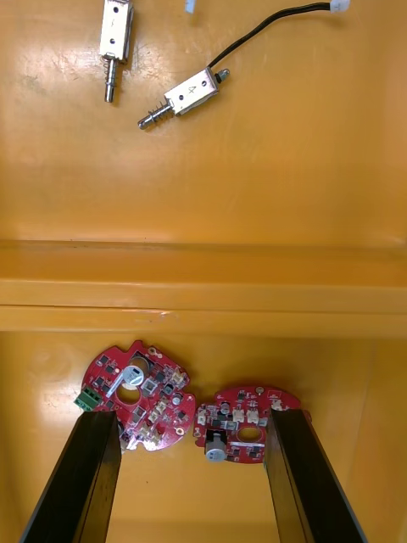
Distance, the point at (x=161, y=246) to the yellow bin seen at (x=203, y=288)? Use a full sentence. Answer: Between the point at (x=161, y=246) and the yellow bin seen at (x=203, y=288), the distance is 6.8 centimeters.
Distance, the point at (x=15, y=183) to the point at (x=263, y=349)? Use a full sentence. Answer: Between the point at (x=15, y=183) and the point at (x=263, y=349), the distance is 21.1 centimeters.
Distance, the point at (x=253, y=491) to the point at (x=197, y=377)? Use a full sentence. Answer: Between the point at (x=253, y=491) and the point at (x=197, y=377), the distance is 13.2 centimeters.
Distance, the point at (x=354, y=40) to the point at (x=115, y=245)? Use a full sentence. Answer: Between the point at (x=354, y=40) and the point at (x=115, y=245), the distance is 19.3 centimeters.
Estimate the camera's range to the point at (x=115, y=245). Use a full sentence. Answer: The point at (x=115, y=245) has a depth from the camera of 22.8 centimeters.
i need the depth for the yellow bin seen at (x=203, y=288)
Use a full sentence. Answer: The camera depth at the yellow bin seen at (x=203, y=288) is 17.2 centimeters.
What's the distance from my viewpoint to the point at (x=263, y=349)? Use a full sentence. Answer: By my estimate, the point at (x=263, y=349) is 25.2 centimeters from the camera.
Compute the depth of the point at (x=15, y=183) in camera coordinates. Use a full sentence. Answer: From the lens, the point at (x=15, y=183) is about 22.2 centimeters away.
